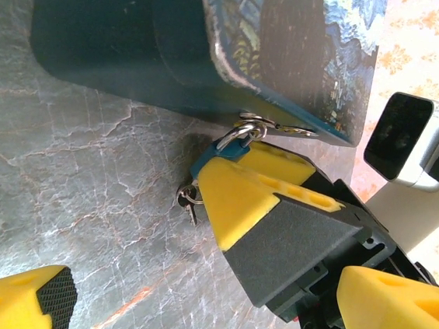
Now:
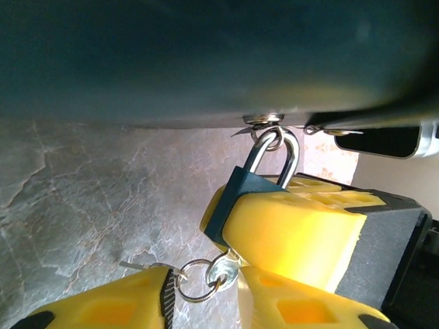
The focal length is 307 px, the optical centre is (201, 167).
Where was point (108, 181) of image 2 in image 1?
[168, 138]
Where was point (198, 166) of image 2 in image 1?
hidden
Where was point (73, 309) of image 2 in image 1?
on the gripper
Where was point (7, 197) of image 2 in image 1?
[107, 130]
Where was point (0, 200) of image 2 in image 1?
[103, 131]
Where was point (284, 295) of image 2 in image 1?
moved
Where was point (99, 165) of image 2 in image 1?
[164, 125]
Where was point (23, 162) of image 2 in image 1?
[119, 110]
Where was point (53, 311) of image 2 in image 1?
on the gripper
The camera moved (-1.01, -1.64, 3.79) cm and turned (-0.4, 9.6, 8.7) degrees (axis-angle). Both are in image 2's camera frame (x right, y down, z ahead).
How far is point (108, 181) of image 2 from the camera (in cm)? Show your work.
In image 1: (168, 138)
Lens distortion: small
Without the rotation = (168, 138) rotated by (0.4, -9.6, -8.7) degrees = (110, 144)
Shift in y = 144 - 181 = -37 px
Pixels from centre = 144 - 167 = -23 px
Depth = (focal length * move down - pixels from centre * move ahead) / shift = (307 * (-1.64) - (-23) * 3.79) / (-37) = (-503.48 - (-87.17)) / (-37) = -416.31 / (-37) = 11.3 cm
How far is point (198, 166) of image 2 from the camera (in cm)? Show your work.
In image 1: hidden, so can't triangulate
Estimated depth: about 18.3 cm
